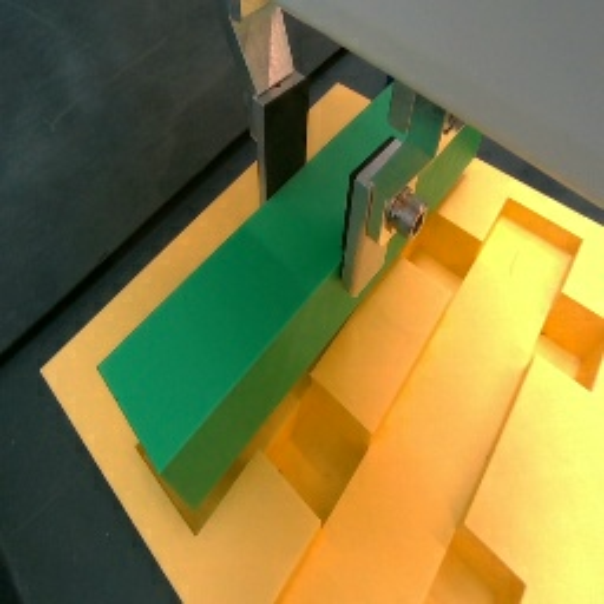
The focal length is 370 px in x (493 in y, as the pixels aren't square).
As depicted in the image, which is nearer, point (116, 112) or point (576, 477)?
point (576, 477)

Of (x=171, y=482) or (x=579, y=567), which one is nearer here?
(x=171, y=482)

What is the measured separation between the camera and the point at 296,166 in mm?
152

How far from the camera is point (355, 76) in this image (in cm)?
36.9

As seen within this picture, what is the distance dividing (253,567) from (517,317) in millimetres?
151

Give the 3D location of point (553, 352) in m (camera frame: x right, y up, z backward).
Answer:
(0.133, -0.019, -0.188)

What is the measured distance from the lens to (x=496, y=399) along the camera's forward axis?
0.164 m

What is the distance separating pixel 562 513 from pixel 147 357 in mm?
152

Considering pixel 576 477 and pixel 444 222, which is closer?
pixel 576 477

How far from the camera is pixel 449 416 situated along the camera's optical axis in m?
0.162

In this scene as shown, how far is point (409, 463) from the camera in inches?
6.05

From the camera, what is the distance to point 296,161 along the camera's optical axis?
0.493 feet

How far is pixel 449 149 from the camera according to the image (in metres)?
0.166

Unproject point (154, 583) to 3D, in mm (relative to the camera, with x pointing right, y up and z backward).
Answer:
(-68, -101, -176)

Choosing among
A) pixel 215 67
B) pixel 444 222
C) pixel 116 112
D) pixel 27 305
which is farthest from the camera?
pixel 215 67

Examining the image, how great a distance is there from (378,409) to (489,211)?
11.2 centimetres

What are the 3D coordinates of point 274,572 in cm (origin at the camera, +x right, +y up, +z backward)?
(-0.7, -7.1, -13.0)

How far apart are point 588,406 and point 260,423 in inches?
5.28

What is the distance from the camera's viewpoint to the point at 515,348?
175 millimetres

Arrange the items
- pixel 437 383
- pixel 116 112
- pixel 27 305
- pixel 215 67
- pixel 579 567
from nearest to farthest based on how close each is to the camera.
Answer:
pixel 579 567 → pixel 437 383 → pixel 27 305 → pixel 116 112 → pixel 215 67

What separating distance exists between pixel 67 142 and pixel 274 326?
219mm

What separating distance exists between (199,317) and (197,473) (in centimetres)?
3.7

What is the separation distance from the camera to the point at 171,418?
0.106 meters
